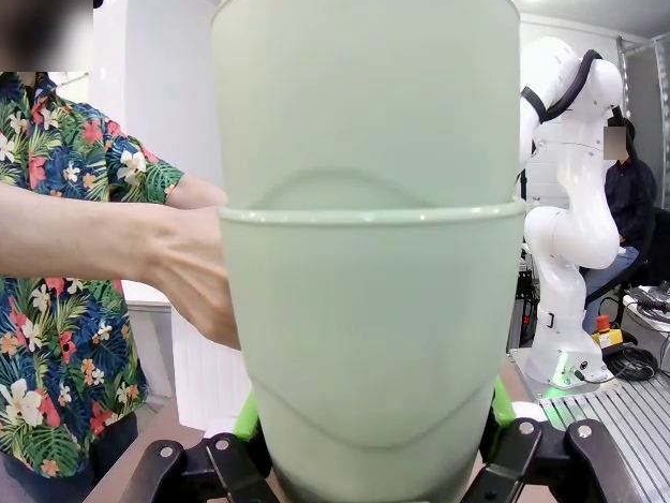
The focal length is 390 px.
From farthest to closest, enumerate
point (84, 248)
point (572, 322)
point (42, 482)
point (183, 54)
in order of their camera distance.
point (183, 54), point (572, 322), point (42, 482), point (84, 248)

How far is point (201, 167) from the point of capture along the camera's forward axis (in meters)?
2.594

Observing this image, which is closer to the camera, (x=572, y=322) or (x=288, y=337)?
(x=288, y=337)

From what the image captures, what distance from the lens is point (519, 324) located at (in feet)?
6.871

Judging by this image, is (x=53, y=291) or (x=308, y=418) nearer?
(x=308, y=418)

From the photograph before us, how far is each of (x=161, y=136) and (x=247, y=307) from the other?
7.765 ft

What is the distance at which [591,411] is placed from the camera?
2.180ft

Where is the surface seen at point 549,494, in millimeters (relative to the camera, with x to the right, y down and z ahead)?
(255, 287, 347)

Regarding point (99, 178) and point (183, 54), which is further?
point (183, 54)

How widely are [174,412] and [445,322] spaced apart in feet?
2.061

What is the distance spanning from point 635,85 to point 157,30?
176.26 inches

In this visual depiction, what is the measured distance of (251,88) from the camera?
0.066 meters

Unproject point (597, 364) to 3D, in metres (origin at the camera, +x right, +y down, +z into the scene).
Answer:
(0.635, 0.267, 0.763)

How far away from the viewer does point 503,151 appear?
0.225ft

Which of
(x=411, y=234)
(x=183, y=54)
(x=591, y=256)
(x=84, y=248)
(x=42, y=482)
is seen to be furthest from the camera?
(x=183, y=54)

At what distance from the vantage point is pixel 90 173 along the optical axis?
53.4 centimetres

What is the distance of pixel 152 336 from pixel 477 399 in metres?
2.214

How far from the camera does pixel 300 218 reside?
0.219ft

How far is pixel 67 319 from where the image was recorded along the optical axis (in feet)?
1.667

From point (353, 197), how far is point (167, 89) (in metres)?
2.538

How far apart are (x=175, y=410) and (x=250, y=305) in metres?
0.607

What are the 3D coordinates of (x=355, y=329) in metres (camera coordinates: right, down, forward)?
(0.004, 0.014, 0.071)

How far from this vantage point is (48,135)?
45.8 cm
